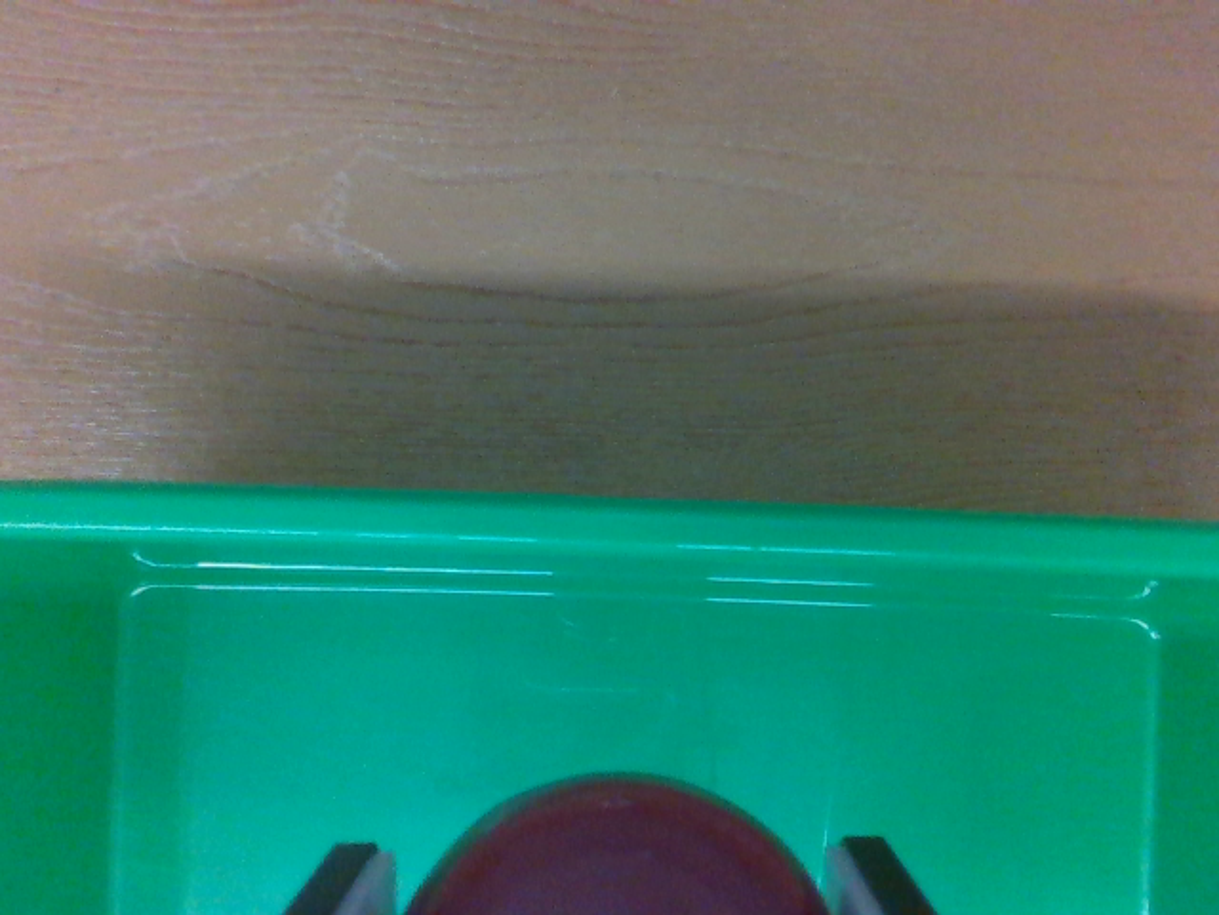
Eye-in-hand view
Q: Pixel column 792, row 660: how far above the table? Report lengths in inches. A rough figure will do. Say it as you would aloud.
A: zero inches
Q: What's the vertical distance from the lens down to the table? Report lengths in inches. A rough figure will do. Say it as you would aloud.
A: fifteen inches
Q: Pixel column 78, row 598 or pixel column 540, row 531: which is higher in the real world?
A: pixel column 540, row 531
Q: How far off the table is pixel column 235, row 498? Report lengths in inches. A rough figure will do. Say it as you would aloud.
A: five inches
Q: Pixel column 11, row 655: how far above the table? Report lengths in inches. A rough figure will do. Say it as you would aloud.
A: two inches
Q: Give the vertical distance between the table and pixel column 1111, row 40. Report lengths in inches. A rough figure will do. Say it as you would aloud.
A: zero inches
